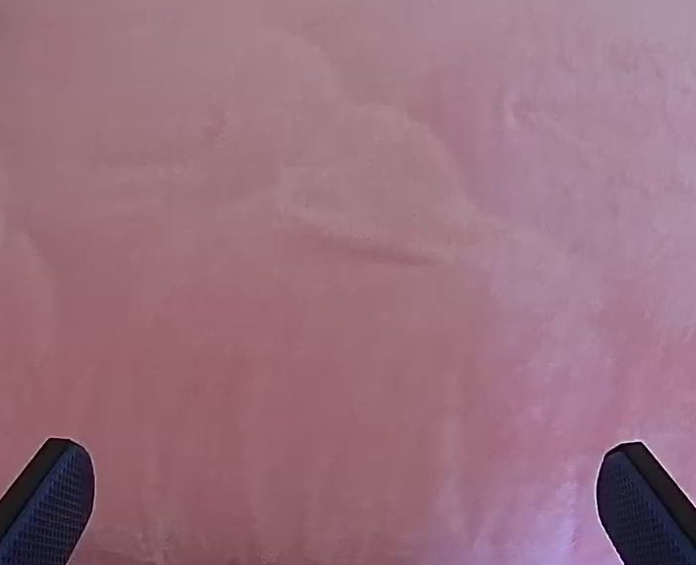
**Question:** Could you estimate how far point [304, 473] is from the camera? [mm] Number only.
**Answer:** 394

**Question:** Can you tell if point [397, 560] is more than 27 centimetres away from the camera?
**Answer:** yes

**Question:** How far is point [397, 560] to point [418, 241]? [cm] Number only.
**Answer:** 24.5

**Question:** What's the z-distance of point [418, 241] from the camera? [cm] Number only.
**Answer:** 48.2

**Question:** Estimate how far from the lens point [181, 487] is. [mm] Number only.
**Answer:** 395

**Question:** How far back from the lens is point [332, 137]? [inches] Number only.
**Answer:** 21.3

